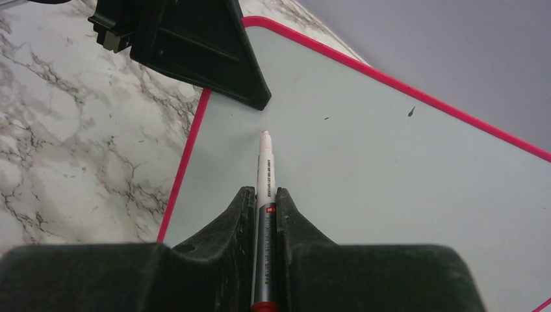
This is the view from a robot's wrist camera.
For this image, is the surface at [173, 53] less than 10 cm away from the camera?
Nope.
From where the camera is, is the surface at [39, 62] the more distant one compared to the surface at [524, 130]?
Nope.
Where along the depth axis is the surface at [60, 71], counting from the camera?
I'd say 38.5 cm.
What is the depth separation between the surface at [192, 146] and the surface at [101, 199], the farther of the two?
The surface at [101, 199] is farther by 12.1 cm.
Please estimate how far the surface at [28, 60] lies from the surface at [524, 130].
Somewhere around 82.6 cm.
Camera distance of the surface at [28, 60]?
Around 37.6 cm.
